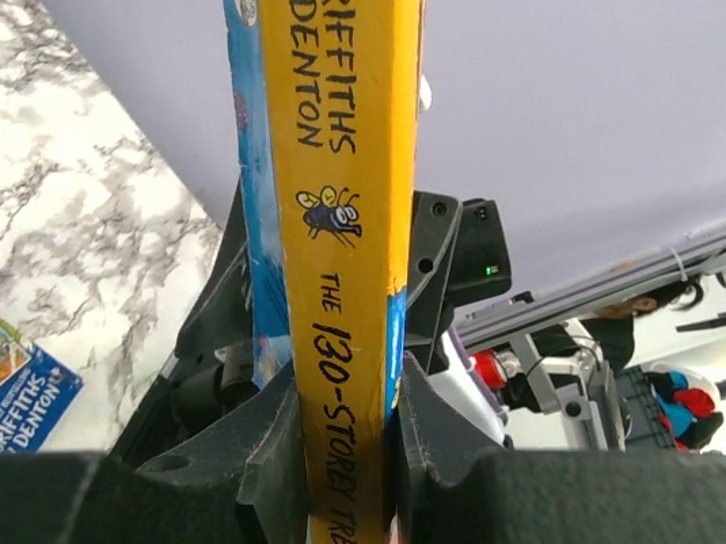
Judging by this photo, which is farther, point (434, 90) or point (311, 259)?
point (434, 90)

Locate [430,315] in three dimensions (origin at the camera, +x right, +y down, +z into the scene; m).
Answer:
(0.036, 0.023, 0.278)

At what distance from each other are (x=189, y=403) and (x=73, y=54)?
41.6 cm

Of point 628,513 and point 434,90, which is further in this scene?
point 434,90

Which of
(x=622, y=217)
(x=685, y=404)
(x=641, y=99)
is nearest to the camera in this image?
(x=641, y=99)

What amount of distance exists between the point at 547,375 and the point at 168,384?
1.858 feet

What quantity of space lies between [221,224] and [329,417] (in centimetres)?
68.6

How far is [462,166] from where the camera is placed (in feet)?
2.222

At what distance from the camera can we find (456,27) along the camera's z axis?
585mm

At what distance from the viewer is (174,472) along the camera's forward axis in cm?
6.8

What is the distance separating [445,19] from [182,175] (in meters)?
0.391

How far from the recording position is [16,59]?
0.536 meters

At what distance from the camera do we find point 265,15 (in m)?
0.074

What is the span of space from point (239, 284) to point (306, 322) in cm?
17.5

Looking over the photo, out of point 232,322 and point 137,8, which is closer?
point 232,322

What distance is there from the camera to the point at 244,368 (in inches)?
18.14

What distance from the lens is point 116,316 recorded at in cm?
51.3

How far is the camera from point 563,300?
0.748 meters

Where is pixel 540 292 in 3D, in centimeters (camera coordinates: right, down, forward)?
(26.1, 3.0, 77.2)

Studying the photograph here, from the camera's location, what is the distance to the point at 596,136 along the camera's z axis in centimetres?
63.3

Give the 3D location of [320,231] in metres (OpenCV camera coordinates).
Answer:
(-0.007, -0.007, 0.088)

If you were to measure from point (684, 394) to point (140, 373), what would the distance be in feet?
8.811

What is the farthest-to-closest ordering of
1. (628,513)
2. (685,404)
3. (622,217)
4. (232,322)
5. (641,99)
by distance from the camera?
(685,404) > (622,217) > (641,99) > (232,322) > (628,513)
